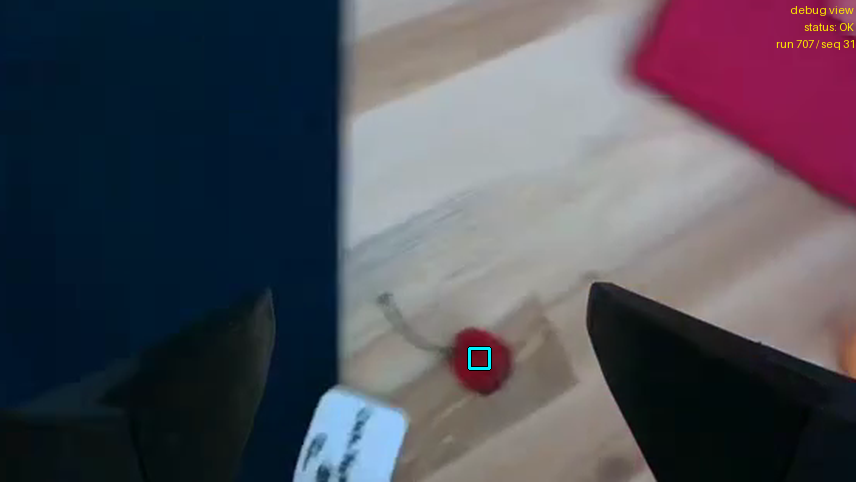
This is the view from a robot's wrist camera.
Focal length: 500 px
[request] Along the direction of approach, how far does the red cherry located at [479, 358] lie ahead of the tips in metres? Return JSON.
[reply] {"answer_m": 0.05}
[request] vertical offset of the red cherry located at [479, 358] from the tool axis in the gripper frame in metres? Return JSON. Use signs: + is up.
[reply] {"up_m": -0.05}
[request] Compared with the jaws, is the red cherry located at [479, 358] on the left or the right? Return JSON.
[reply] {"answer": "right"}
